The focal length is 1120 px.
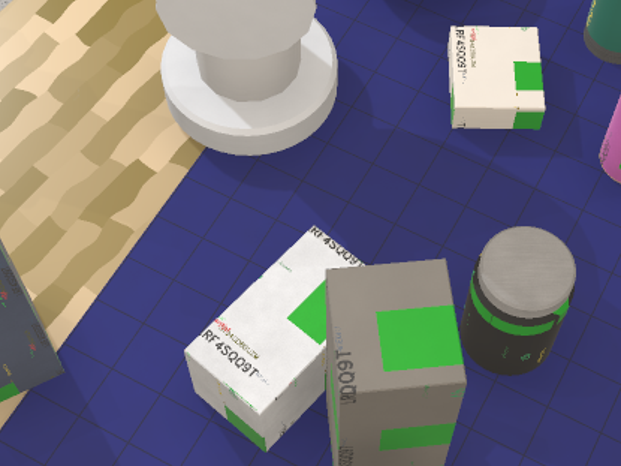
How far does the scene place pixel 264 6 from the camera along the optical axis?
2.560 ft

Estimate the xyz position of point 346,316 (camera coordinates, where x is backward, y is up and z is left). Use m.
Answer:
(-0.623, -0.047, -0.020)

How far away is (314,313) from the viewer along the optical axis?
76.3 centimetres

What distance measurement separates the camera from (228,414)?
2.588 feet

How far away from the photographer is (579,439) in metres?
0.792

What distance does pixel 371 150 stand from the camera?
91.9 cm

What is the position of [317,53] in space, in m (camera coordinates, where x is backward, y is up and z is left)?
(-0.926, 0.147, -0.006)

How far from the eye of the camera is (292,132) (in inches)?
35.51

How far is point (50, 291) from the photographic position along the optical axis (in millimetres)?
862

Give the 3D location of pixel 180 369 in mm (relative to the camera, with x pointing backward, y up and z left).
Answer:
(-824, -100, 95)

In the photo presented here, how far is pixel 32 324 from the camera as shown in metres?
0.749

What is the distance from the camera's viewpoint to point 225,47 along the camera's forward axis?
0.817 metres
